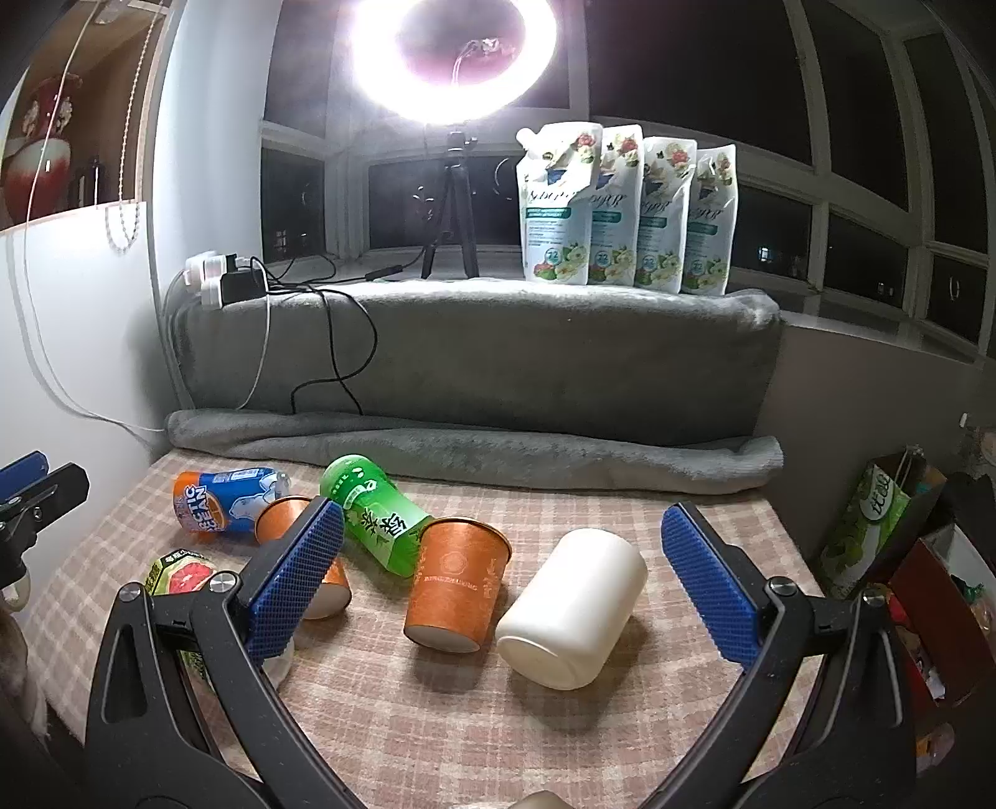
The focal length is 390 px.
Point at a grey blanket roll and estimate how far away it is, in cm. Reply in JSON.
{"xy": [472, 448], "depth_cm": 39.9}
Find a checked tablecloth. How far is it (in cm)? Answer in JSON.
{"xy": [435, 715], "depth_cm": 17.5}
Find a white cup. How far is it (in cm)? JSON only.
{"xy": [573, 610], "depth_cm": 19.0}
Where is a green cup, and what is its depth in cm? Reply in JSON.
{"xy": [373, 513], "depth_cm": 28.3}
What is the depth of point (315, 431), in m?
0.43
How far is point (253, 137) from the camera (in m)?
0.55
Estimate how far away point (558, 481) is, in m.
0.39
